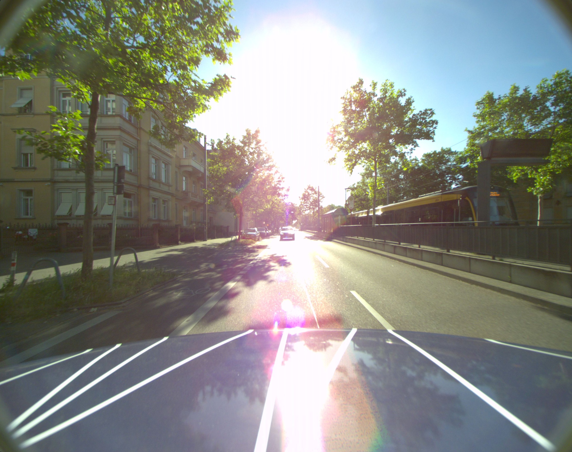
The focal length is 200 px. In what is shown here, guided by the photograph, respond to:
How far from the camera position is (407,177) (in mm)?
42930

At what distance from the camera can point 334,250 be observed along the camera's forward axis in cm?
1458

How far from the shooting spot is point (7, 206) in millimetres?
15606

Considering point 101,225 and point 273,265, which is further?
point 101,225

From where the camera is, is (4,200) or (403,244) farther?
(4,200)

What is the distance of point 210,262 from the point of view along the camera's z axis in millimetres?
10078

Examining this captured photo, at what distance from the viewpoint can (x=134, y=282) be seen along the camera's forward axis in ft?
18.0

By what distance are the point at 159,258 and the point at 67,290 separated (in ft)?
22.9

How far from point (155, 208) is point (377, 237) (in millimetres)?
20455

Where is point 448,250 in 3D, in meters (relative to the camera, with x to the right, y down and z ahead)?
(5.13, 0.71, 6.39)

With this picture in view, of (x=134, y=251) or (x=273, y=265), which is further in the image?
(x=134, y=251)

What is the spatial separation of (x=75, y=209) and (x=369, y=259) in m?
21.7

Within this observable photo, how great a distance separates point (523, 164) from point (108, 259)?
10973 millimetres

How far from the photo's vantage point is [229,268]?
8708 millimetres

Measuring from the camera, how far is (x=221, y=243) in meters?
20.1

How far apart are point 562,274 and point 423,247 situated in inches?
154

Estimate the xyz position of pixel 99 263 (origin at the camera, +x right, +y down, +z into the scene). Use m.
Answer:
(-9.24, 1.72, 9.88)

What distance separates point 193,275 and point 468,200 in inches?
531

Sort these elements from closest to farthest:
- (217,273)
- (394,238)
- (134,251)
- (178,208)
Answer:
(217,273)
(394,238)
(134,251)
(178,208)

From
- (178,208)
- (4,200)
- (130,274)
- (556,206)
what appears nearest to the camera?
(130,274)

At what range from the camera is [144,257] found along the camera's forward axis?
38.0 ft

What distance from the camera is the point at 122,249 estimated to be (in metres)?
14.1

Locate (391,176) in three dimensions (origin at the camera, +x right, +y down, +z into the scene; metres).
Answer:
(25.55, -12.56, 49.18)
